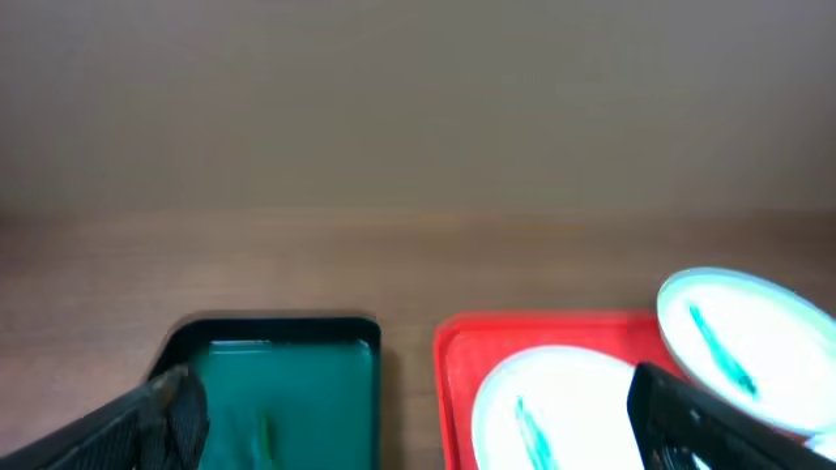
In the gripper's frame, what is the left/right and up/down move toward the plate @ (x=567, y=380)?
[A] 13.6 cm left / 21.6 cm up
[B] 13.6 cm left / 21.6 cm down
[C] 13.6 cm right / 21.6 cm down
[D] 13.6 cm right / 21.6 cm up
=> C
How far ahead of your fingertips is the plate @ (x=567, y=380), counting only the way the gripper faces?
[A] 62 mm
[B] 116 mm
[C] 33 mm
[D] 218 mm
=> D
